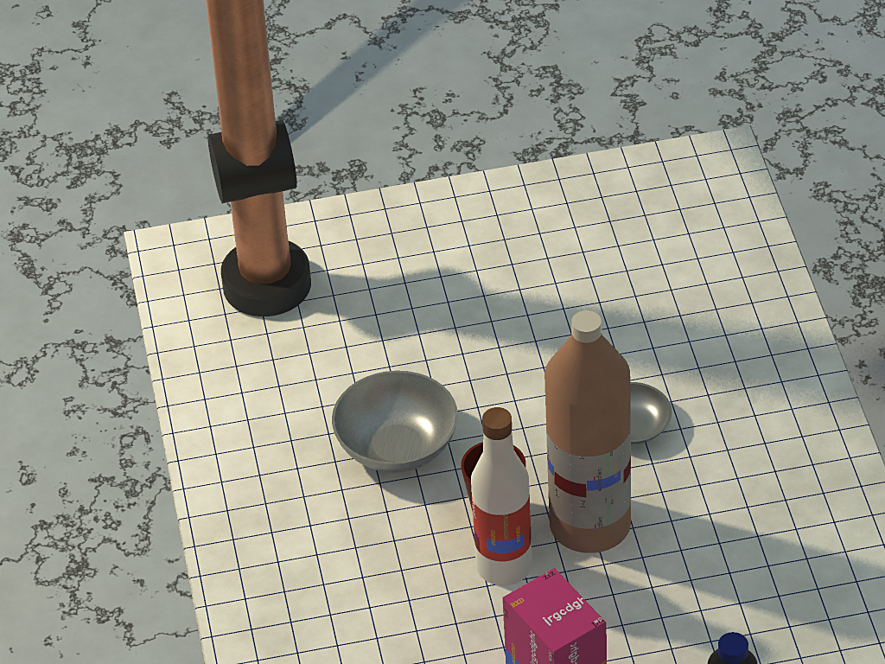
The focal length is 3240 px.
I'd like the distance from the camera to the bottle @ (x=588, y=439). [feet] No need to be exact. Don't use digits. eleven feet
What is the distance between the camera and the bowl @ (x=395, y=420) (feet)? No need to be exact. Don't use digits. twelve feet
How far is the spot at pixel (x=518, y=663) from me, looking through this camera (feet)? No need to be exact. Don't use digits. eleven feet
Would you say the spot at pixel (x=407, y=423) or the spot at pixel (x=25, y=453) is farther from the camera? the spot at pixel (x=25, y=453)
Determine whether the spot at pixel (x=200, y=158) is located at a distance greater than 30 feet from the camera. no
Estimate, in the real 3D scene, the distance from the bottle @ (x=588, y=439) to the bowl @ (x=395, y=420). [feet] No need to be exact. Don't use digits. one foot
